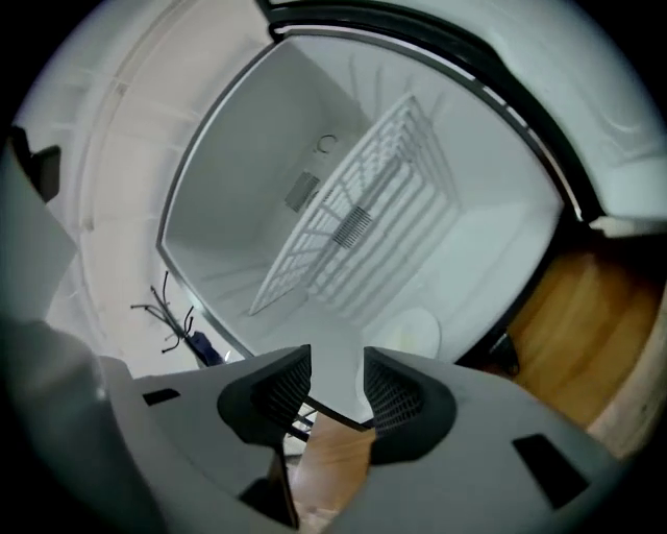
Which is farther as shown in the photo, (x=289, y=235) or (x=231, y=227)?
(x=289, y=235)

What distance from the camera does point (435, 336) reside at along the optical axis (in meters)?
0.170

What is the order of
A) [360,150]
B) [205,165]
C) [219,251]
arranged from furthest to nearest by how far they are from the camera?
[219,251]
[205,165]
[360,150]

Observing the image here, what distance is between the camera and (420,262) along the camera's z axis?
0.313 m

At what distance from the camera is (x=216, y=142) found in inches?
6.37

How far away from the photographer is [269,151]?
0.245 m

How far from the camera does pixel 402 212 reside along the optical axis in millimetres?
305

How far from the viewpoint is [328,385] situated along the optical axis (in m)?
0.187

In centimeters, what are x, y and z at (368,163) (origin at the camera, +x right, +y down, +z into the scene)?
(4.8, -14.8, 19.9)

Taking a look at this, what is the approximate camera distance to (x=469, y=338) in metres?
0.125

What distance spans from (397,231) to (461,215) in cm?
14.5

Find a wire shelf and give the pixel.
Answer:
[355, 224]

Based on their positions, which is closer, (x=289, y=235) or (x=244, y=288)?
(x=244, y=288)

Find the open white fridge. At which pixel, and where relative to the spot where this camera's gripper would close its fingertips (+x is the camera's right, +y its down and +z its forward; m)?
(313,158), offset (-0.042, -0.303, 0.211)

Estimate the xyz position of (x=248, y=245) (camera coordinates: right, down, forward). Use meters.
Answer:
(-0.208, -0.052, 0.351)

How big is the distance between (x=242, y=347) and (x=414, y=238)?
0.355 meters

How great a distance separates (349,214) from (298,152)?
0.592ft

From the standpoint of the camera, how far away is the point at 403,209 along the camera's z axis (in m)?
0.303

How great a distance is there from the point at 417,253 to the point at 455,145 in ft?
0.696
